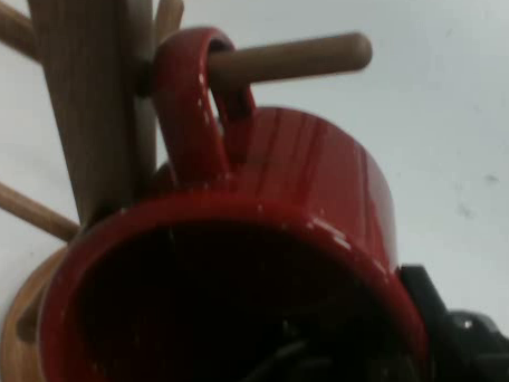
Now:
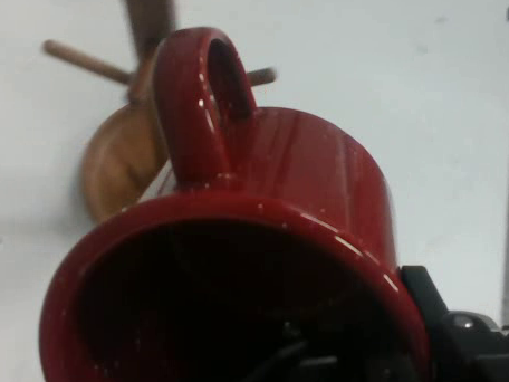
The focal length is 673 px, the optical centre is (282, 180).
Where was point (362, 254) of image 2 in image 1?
moved
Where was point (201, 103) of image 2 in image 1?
moved
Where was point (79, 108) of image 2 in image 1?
[23, 228]
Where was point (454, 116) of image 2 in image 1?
[498, 308]
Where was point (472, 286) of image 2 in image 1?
out of view
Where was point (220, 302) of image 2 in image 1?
moved
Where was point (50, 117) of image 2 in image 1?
out of view
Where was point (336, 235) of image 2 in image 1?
moved
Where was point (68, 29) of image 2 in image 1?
[35, 124]
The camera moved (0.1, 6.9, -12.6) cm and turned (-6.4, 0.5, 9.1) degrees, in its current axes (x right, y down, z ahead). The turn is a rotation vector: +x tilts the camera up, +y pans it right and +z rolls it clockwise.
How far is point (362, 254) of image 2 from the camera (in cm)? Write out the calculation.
Same point in image 1: it moved, so can't triangulate
Depth by eye ≈ 13.0 cm
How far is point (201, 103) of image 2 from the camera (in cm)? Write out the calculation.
Same point in image 1: it moved, so can't triangulate
Depth by eye ≈ 13.2 cm
